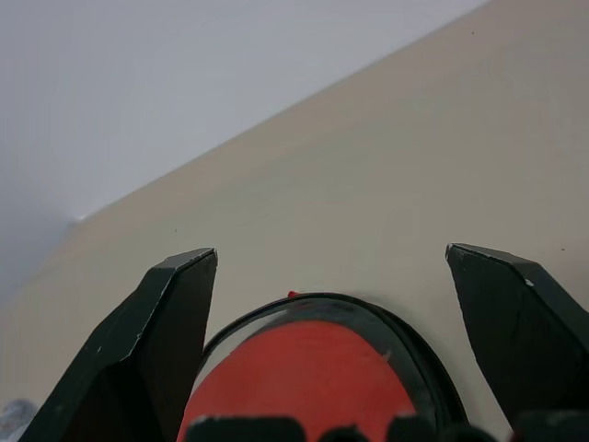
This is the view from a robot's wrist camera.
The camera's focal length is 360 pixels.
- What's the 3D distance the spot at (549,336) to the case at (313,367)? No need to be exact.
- 14 cm
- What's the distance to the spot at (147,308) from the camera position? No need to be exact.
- 6 cm
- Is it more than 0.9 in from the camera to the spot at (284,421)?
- Yes
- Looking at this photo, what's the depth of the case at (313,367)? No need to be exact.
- 19 cm
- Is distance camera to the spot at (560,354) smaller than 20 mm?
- No
